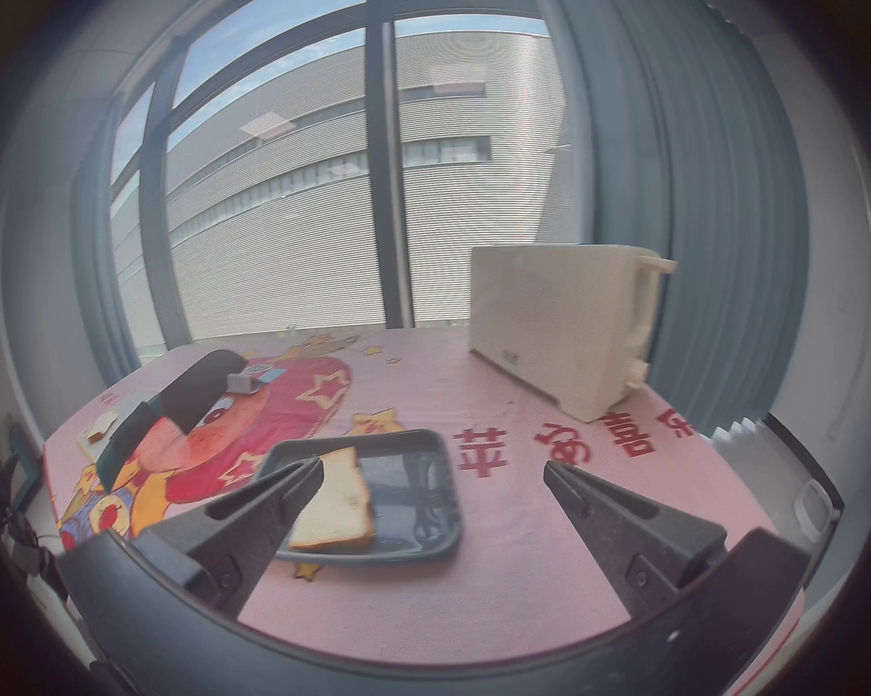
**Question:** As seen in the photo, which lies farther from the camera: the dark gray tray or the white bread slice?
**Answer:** Farther: the dark gray tray

